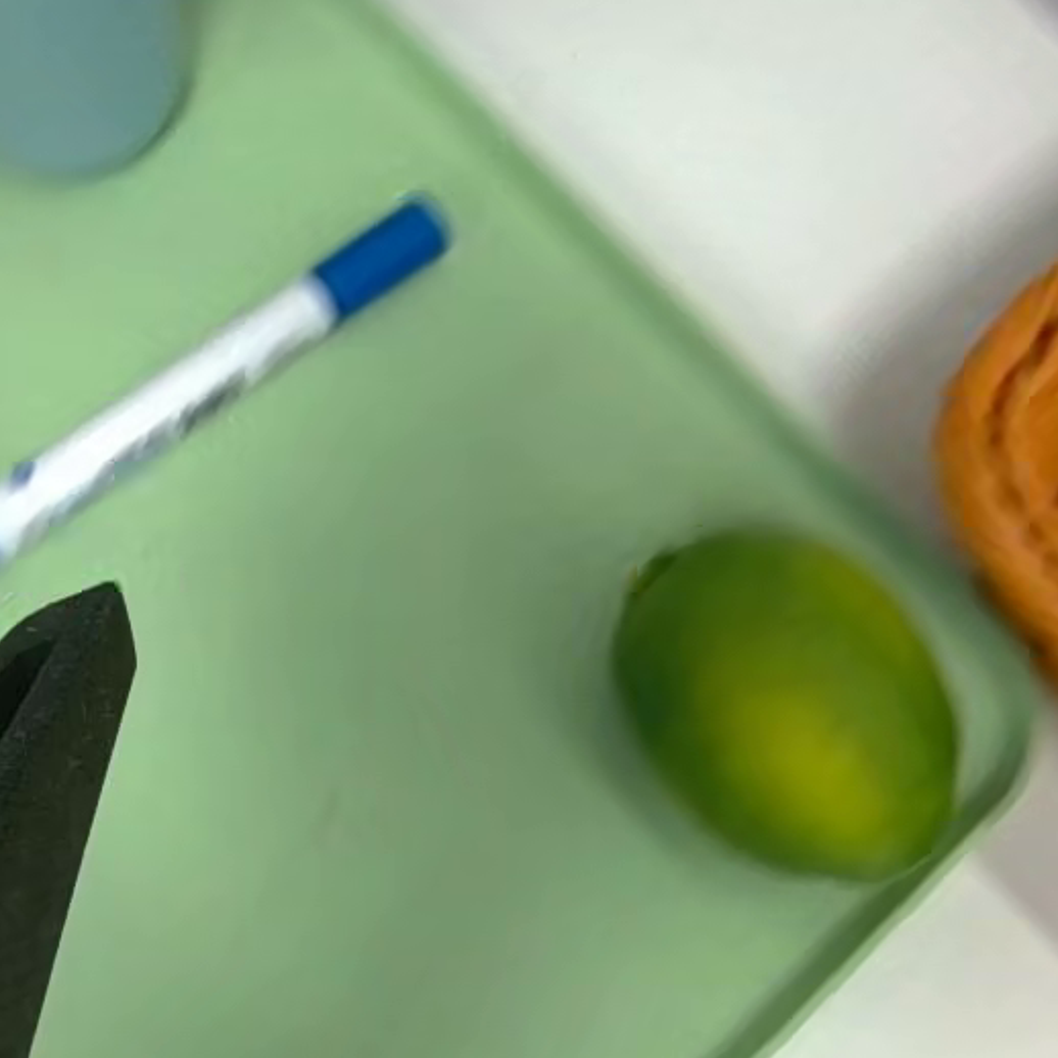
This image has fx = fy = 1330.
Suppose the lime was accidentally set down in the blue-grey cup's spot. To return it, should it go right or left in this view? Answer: Right
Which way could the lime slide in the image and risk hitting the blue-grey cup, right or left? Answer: Left
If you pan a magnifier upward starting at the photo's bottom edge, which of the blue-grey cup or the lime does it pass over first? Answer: The lime
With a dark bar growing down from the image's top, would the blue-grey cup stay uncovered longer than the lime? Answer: No
